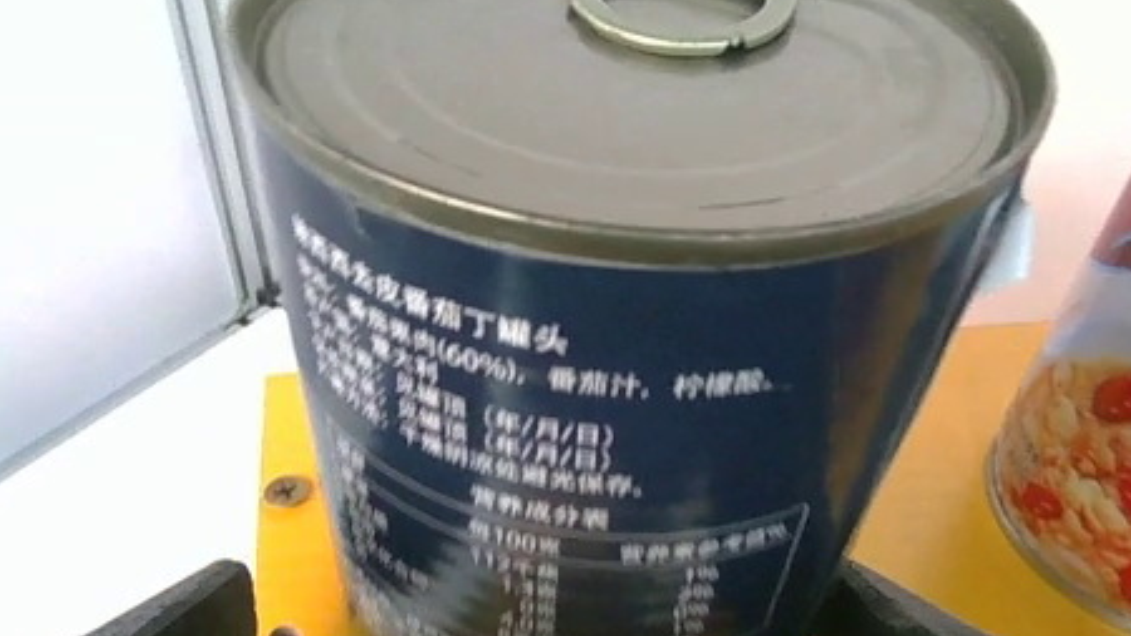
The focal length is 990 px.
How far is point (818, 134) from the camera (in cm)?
7.7
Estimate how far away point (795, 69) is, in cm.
8.5
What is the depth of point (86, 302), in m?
0.704
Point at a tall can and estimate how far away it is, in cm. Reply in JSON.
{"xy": [647, 159], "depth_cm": 7.4}
